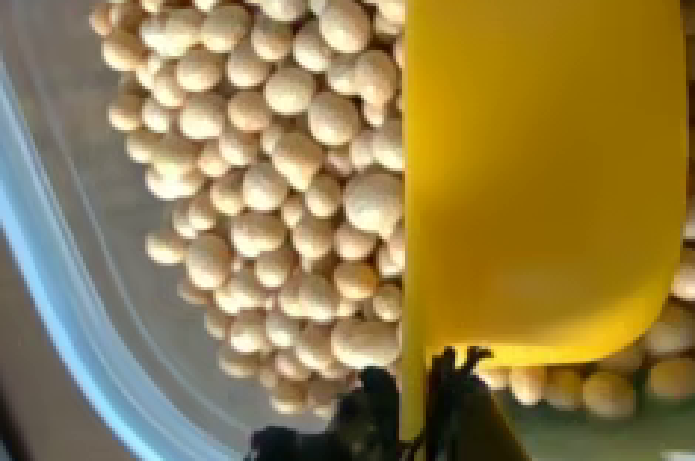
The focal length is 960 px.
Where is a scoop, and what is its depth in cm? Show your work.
Location: (545, 63)
Edge pixels: (405, 152), (683, 155)
Apparent size = √((683 − 405)² + (155 − 152)²) = 278 px
Actual size ≈ 3.1 cm
Distance = focal length × actual size / apparent size = 960 × 3.1 / 278 = 10.7 cm
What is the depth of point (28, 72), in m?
0.147
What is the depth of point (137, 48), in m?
0.150
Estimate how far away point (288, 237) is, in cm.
14.8
